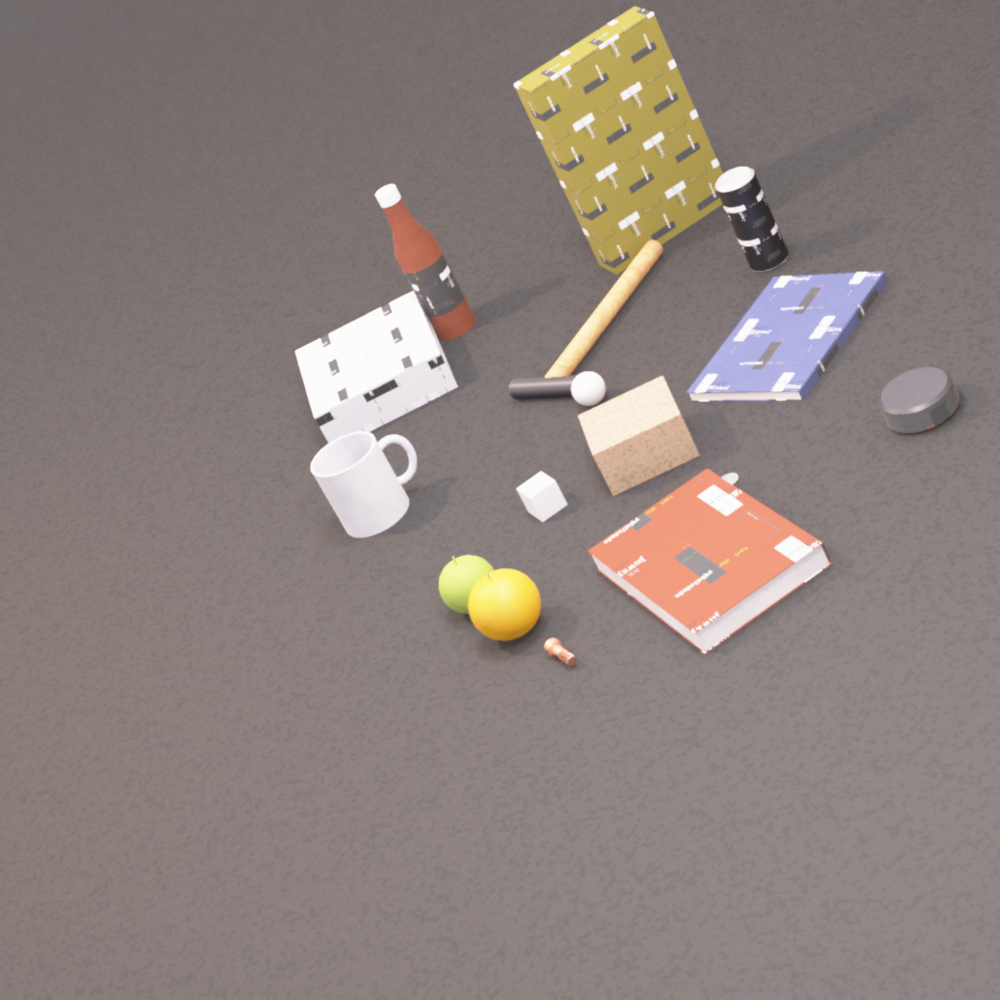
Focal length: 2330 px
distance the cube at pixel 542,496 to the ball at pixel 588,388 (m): 0.21
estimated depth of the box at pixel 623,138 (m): 3.13
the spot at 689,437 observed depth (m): 2.72
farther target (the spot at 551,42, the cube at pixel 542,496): spot at 551,42
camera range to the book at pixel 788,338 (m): 2.84
